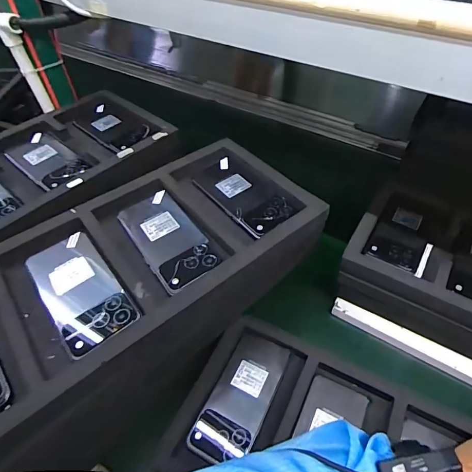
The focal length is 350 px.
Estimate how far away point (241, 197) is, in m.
0.477
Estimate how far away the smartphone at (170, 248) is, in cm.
43.7
